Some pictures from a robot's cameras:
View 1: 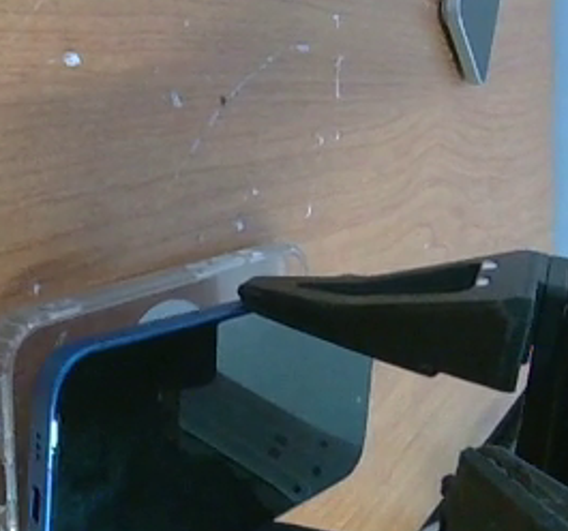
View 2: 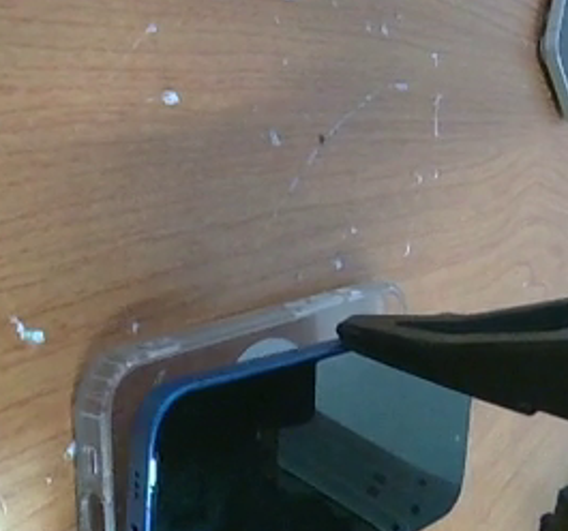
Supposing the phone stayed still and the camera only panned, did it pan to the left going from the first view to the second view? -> Yes
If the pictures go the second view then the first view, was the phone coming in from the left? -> No
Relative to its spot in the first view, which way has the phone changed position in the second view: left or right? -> Right
